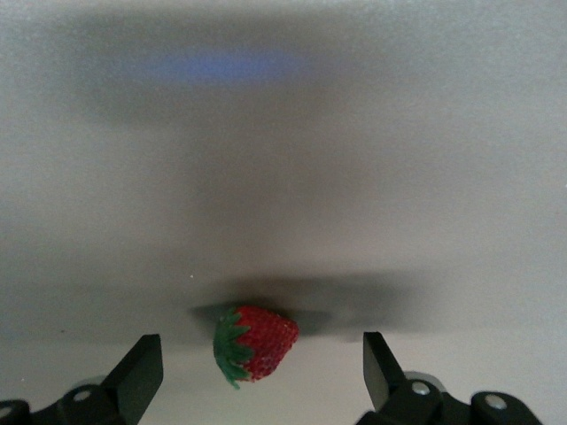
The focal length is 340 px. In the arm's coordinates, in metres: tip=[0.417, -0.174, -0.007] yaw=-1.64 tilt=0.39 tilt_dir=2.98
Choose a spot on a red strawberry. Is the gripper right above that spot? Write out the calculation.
Red strawberry: at (254, 336)
Spot straight below the gripper: (263, 338)
Error right in the picture: about 0.000 m
Error up in the picture: about 0.020 m
Picture right, in the arm's axes = (cos(yaw), sin(yaw)) = (cos(-1.64), sin(-1.64)) = (-0.069, -0.998)
Picture up, in the arm's axes = (-sin(yaw), cos(yaw)) = (0.998, -0.069)
Move = error right * picture right + error up * picture up = 0.000 * (-0.069, -0.998) + 0.020 * (0.998, -0.069) = (0.020, -0.001) m
New position = tip + move = (0.417, -0.174) + (0.020, -0.001) = (0.437, -0.175) m
Length of the move = sqrt(0.020^2 + (-0.001)^2) = 0.02002 m
Lined up (within 0.02 m)? 0.02002 >= 0.02, so no
